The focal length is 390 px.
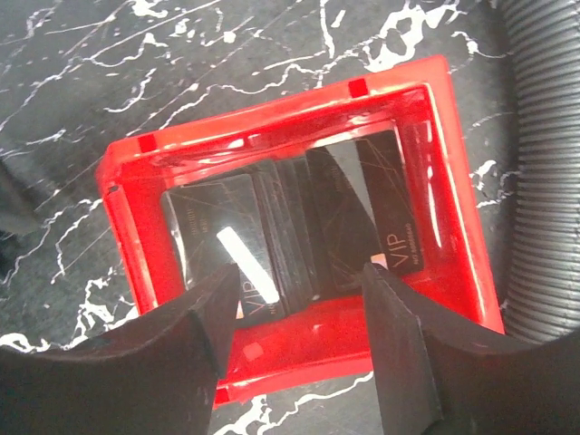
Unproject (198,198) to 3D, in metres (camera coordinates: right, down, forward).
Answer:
(-0.053, -0.011, 0.231)

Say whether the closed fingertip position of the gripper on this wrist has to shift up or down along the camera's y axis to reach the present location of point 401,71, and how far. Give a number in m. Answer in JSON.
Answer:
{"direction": "up", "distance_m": 0.078}

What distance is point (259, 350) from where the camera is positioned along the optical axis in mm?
194

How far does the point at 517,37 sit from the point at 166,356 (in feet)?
0.731

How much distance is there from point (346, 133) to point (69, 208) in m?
0.182

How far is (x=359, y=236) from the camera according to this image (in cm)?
22.5

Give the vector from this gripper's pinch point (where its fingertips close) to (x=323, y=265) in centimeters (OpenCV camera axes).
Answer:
(1.5, 0.8, 8.0)

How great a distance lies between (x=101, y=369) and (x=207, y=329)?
0.052 metres

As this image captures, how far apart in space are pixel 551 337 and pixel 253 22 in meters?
0.240

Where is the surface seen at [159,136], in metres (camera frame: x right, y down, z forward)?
(-0.053, -0.033, 0.163)

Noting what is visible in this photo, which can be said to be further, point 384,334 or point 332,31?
point 332,31

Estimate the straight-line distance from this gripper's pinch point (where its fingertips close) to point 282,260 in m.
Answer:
0.079

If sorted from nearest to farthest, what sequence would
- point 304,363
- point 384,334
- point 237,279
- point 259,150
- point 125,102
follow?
point 384,334, point 237,279, point 304,363, point 259,150, point 125,102

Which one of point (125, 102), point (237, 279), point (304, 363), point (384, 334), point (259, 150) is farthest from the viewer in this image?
point (125, 102)

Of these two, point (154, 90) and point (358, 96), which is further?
point (154, 90)

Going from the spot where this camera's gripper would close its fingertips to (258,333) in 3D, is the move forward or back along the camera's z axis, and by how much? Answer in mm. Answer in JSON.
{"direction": "forward", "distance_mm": 64}

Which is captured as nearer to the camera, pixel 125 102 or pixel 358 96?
pixel 358 96

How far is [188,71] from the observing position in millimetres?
239

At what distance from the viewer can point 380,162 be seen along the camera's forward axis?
8.59 inches

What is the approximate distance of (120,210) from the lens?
7.46 inches

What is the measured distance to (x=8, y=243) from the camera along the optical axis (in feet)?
0.865

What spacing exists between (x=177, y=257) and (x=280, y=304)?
6.8 centimetres

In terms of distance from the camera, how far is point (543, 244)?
20.1 cm

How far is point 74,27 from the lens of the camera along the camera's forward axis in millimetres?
244

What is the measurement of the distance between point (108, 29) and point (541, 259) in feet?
0.926

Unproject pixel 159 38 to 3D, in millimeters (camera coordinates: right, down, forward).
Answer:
(-79, -108, 239)

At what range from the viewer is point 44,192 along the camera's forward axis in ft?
0.844
